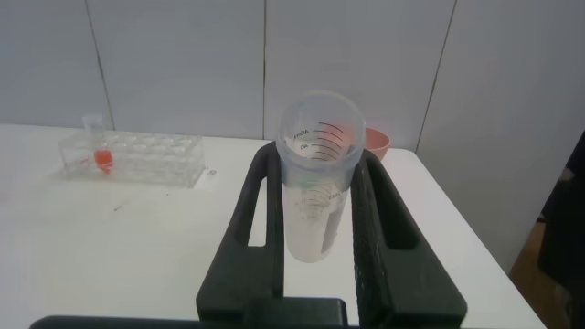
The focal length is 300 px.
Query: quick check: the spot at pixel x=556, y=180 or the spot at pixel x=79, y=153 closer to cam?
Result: spot at pixel x=79, y=153
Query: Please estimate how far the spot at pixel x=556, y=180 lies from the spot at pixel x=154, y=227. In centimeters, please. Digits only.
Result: 99.3
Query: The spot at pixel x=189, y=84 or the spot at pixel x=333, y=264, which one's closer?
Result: spot at pixel x=333, y=264
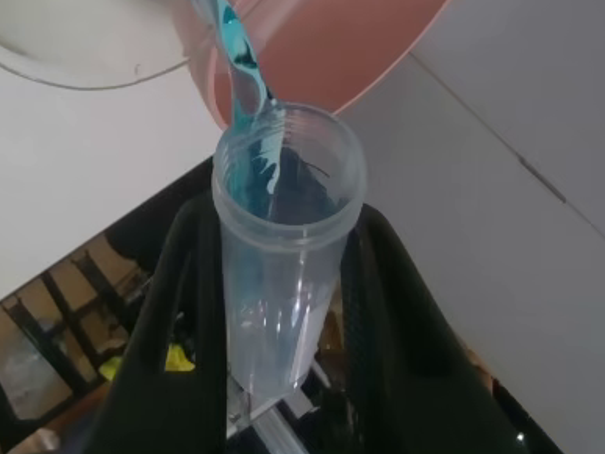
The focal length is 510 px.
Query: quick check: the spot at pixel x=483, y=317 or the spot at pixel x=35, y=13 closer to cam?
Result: spot at pixel x=35, y=13
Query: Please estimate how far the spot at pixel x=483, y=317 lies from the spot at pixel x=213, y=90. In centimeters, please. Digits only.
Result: 51.1
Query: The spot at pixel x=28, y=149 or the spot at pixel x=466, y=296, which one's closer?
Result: spot at pixel x=28, y=149
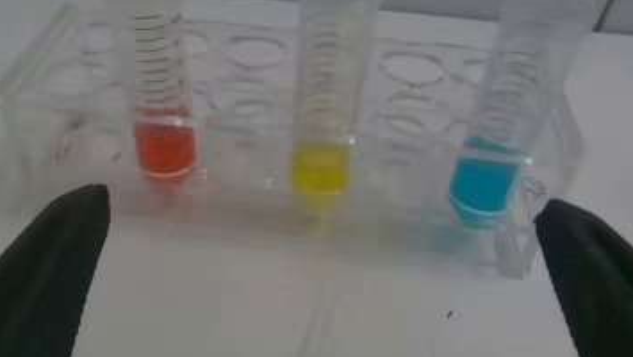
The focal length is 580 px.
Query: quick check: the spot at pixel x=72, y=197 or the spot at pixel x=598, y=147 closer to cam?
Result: spot at pixel x=72, y=197
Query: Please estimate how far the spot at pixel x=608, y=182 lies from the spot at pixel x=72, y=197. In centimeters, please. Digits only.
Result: 31.1
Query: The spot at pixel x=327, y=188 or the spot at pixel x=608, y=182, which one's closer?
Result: spot at pixel x=327, y=188
